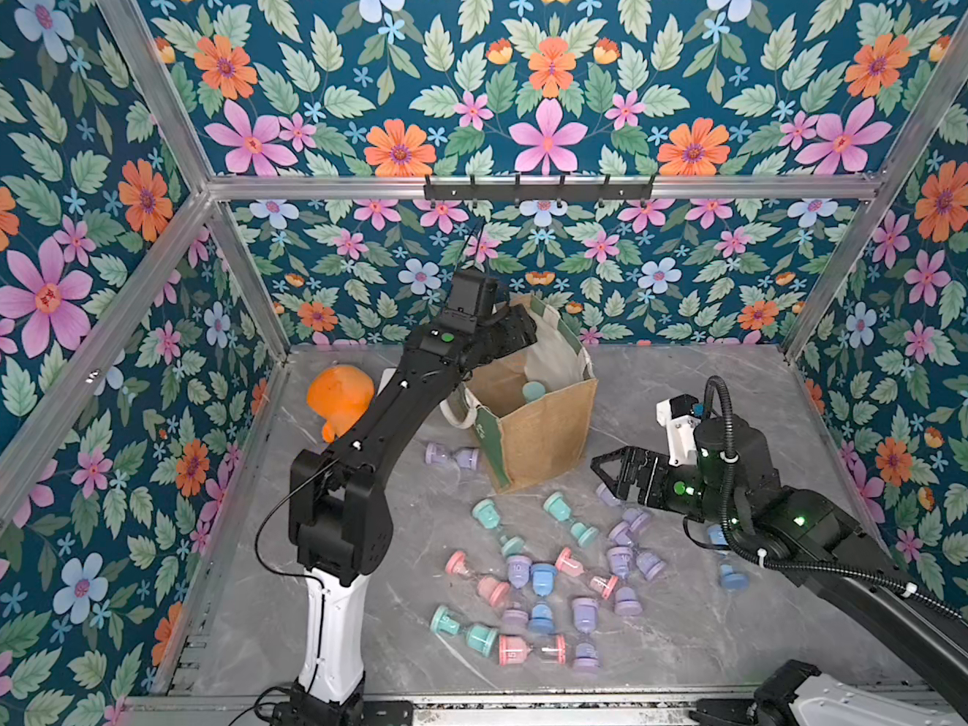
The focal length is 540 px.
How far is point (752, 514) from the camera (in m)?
0.55
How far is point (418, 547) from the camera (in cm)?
93.2
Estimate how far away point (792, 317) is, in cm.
120.5
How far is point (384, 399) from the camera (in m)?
0.60
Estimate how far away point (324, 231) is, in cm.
103.4
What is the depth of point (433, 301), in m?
1.17
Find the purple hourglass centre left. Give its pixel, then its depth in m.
(517, 566), 0.870 m
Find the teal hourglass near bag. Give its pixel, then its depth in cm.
(512, 546), 89.1 cm
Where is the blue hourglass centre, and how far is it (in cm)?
(542, 575), 87.7 cm
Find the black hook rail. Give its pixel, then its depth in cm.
(563, 192), 93.4 cm
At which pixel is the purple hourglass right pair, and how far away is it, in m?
(651, 566), 0.872 m
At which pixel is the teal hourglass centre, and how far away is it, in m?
(555, 503), 0.952 m
